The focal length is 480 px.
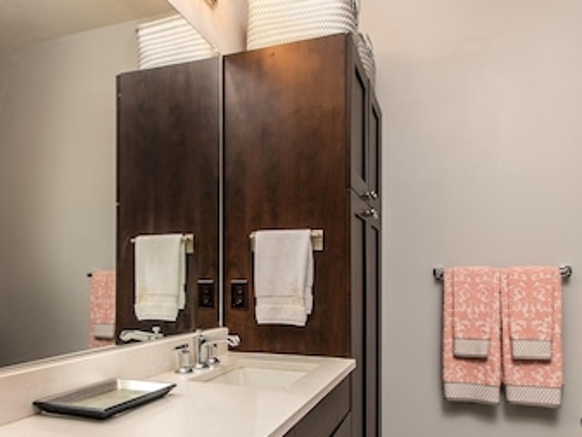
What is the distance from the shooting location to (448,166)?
8.23 ft

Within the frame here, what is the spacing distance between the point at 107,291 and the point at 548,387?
1973 millimetres

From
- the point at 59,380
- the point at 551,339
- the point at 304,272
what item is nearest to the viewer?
the point at 59,380

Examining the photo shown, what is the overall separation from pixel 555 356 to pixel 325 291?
1.18m

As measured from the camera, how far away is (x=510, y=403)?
228 cm

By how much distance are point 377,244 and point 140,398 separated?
162 centimetres

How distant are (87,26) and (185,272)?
845 millimetres

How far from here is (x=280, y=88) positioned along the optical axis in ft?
6.39

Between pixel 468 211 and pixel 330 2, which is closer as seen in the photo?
pixel 330 2

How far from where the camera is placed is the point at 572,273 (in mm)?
2296

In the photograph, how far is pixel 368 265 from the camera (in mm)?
2151

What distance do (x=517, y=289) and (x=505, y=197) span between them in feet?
1.46

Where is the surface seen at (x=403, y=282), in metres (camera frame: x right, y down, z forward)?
(0.57, 0.34, 2.51)

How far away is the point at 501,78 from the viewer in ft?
8.17

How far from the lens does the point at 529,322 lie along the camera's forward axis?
2.23m

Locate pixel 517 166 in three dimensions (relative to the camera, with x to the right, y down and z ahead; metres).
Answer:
(1.07, -0.23, 2.42)

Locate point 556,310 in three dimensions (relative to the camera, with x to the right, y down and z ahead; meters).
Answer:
(1.19, 0.43, 2.23)

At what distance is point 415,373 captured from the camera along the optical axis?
243 cm

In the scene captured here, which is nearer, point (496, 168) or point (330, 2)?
point (330, 2)

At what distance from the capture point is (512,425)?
2284mm

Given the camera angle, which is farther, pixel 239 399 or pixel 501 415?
pixel 501 415

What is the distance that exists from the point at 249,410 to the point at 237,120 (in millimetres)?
1275

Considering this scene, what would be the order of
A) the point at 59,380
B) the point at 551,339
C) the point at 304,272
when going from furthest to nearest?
1. the point at 551,339
2. the point at 304,272
3. the point at 59,380
